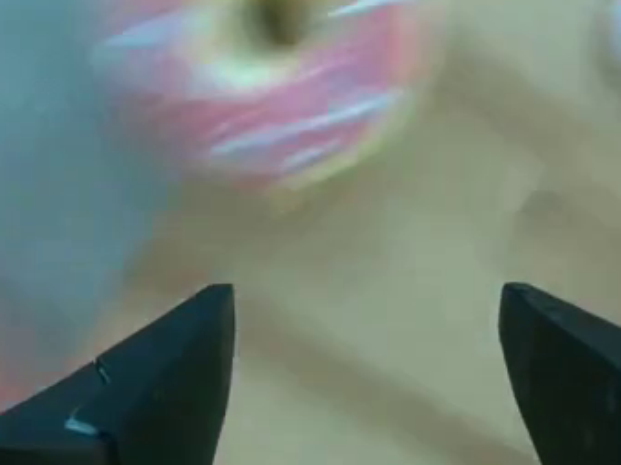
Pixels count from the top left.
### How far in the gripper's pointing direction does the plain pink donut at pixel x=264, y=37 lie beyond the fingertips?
Close to 78mm.

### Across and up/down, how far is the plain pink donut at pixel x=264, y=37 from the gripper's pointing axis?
Go 27mm to the left and 43mm up.

